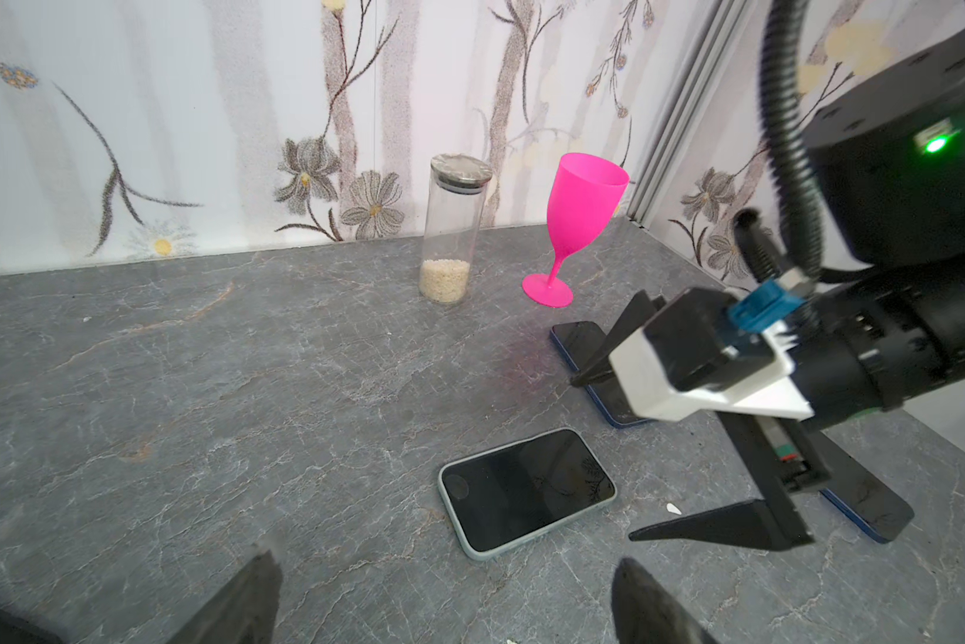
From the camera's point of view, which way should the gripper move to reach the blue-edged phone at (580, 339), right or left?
right

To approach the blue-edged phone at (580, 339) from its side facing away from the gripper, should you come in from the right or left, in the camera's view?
right

